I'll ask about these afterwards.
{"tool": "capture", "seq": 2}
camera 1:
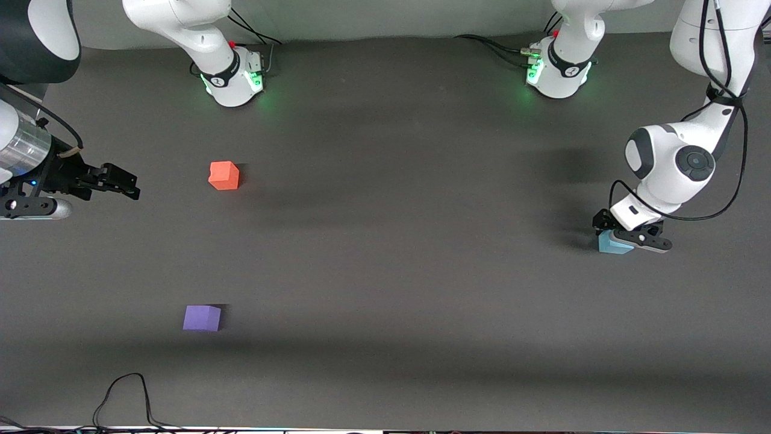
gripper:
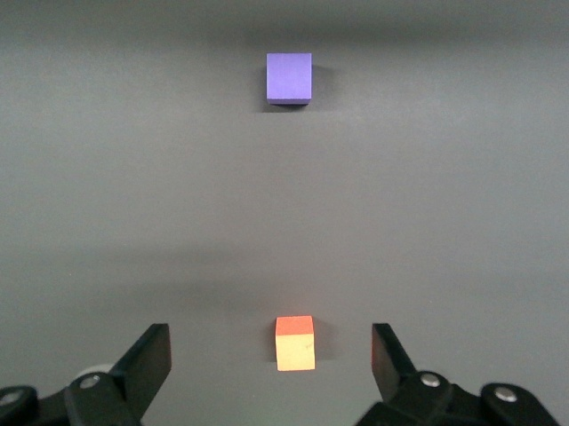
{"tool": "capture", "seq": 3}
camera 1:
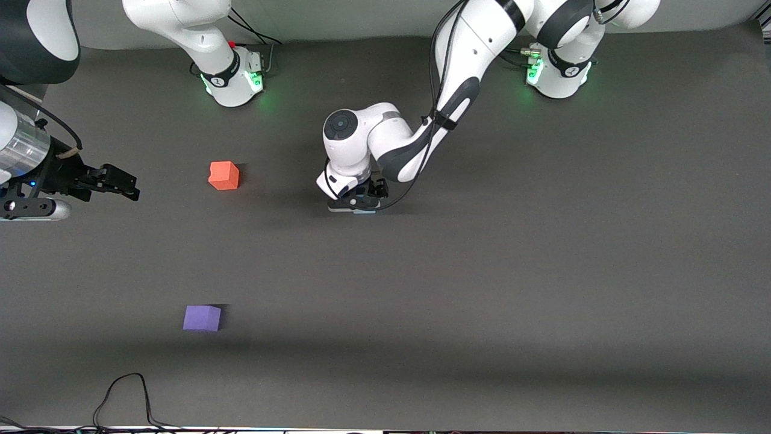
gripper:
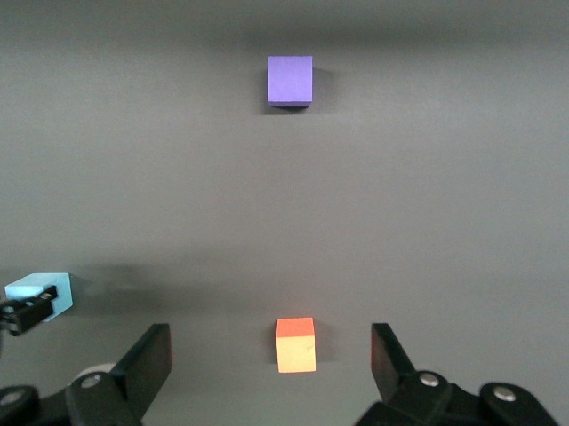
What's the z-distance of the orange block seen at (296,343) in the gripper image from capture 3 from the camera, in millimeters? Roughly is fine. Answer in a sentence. As far as I can tell, the orange block seen at (296,343) in the gripper image from capture 3 is 545 mm from the camera.
